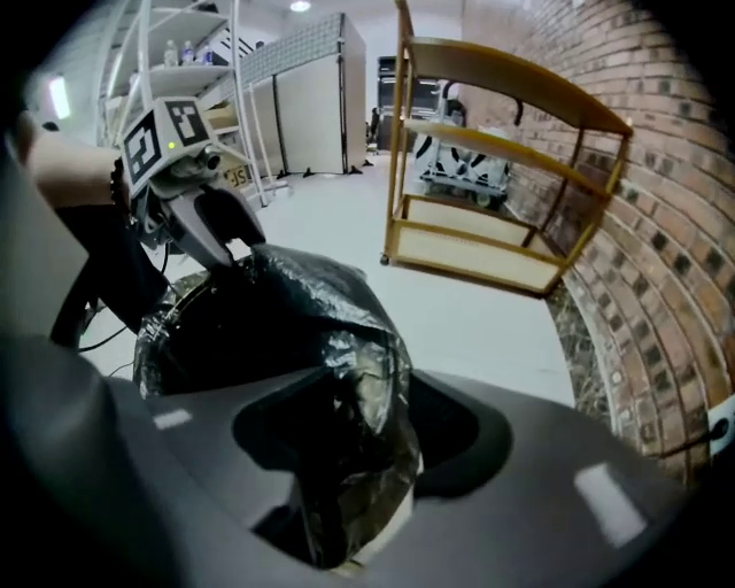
What's the camera's distance to point <372, 169>? Tell me briefly.
Answer: Its depth is about 202.4 cm.
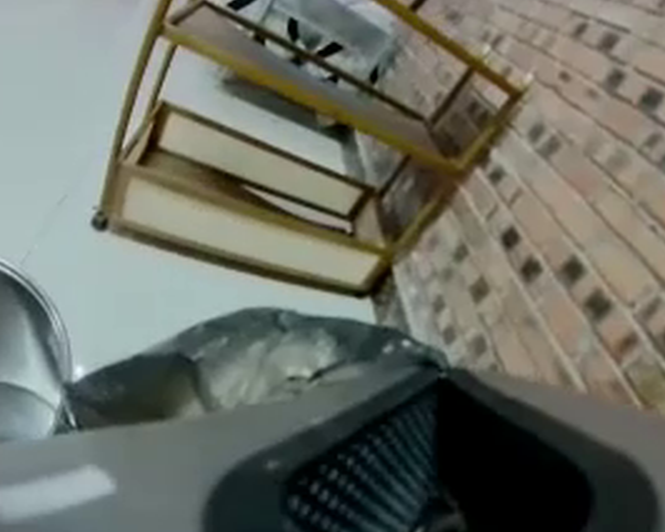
What's the camera's distance to point <116, 203>? Tell me briefly.
Answer: Its depth is about 74.9 cm.
